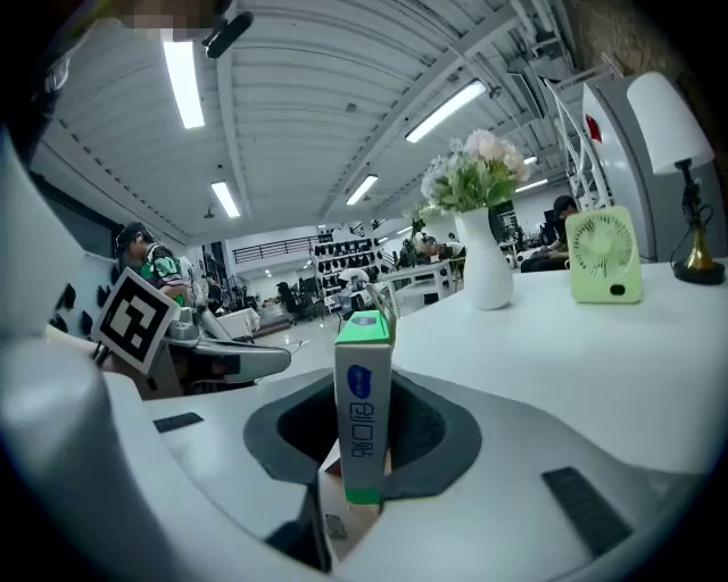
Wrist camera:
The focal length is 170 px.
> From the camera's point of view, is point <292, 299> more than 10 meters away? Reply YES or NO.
NO
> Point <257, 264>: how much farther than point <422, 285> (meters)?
2.59
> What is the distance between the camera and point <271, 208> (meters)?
3.62
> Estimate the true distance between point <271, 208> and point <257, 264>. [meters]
1.67
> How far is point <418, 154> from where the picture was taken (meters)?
2.74
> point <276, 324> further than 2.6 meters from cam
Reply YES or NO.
YES
